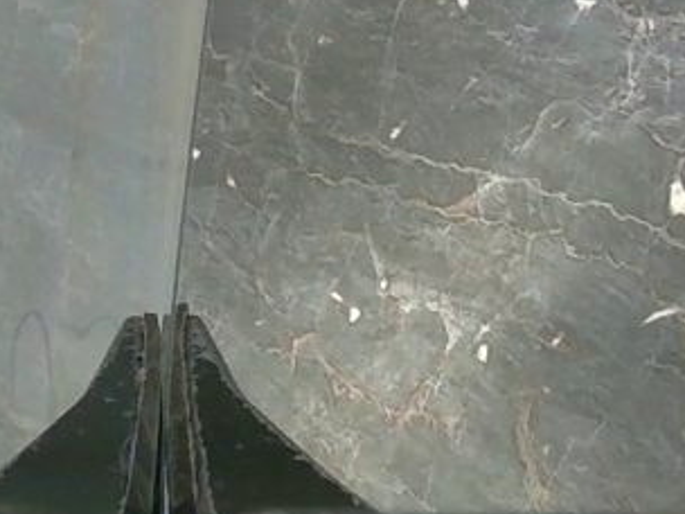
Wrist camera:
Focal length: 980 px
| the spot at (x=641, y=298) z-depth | 8.2 inches. |
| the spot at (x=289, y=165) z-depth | 9.5 inches. |
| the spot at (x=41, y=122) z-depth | 10.9 inches. |
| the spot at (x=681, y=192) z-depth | 8.1 inches. |
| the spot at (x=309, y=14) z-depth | 9.5 inches. |
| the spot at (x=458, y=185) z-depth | 8.8 inches. |
